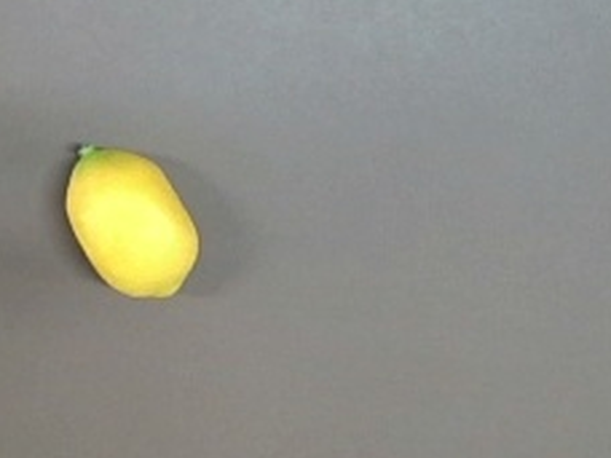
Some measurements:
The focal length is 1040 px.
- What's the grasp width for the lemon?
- 0.056 metres.
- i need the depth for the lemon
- 0.538 metres.
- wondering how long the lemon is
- 0.093 metres.
